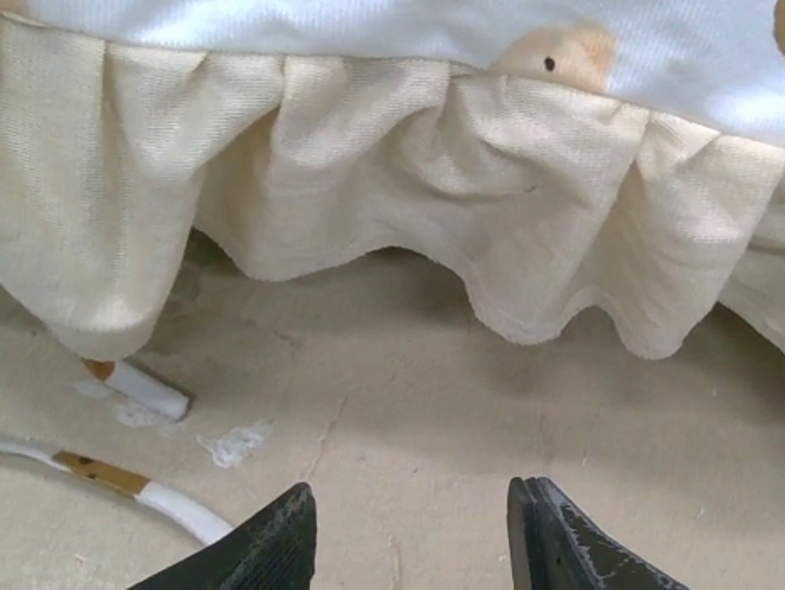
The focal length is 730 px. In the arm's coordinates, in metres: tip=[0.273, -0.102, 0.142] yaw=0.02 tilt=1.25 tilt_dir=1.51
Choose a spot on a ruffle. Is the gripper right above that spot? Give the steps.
Ruffle: at (546, 216)
Spot straight below the gripper: (353, 572)
Error right in the image ~ 0.038 m
Error up in the image ~ 0.087 m
Image right, in the arm's axes = (cos(yaw), sin(yaw)) = (cos(0.02), sin(0.02)) = (1.000, 0.020)
Image up, in the arm's axes = (-sin(yaw), cos(yaw)) = (-0.020, 1.000)
Move = error right * image right + error up * image up = 0.038 * (1.000, 0.020) + 0.087 * (-0.020, 1.000) = (0.036, 0.088) m
New position = tip + move = (0.273, -0.102) + (0.036, 0.088) = (0.309, -0.014) m
Length of the move = sqrt(0.036**2 + 0.088**2) = 0.095 m
Lined up (within 0.02 m)? 0.095 >= 0.02, so no
